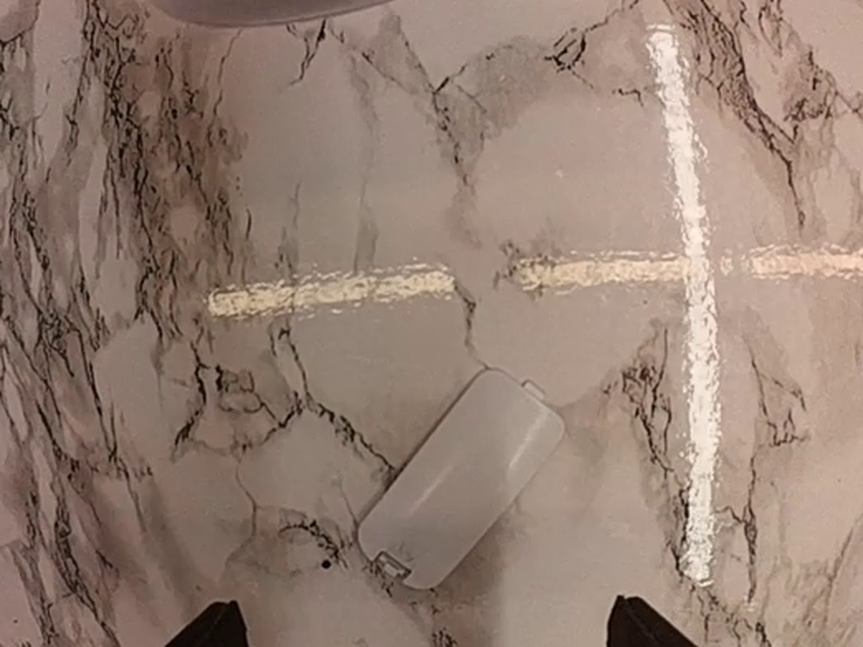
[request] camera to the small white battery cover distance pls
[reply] 141 mm.
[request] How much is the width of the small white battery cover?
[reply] 28 mm.
